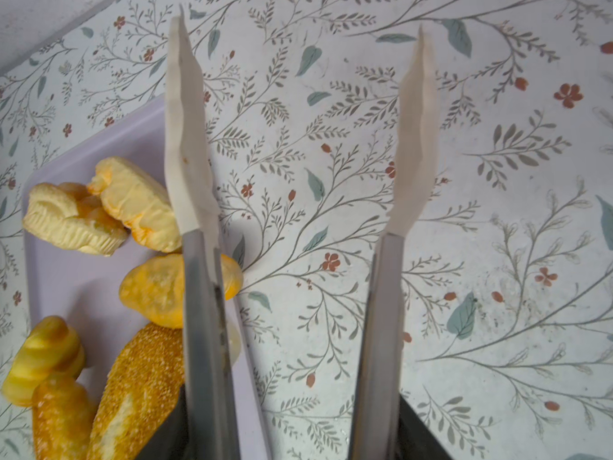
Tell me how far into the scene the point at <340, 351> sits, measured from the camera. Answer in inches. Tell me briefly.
Along the camera's viewing axis, the point at <340, 351> is 9.9 inches out.
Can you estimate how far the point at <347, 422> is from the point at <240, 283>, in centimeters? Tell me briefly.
The 3D distance between the point at <240, 283> and the point at <347, 422> comes to 13.6 centimeters.
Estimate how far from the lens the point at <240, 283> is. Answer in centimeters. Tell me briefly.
From the lens, the point at <240, 283> is about 25.0 centimeters away.
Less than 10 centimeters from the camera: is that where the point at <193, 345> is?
yes
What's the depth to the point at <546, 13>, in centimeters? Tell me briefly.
Measured from the camera, the point at <546, 13> is 24.0 centimeters away.
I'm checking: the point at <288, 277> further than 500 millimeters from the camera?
no
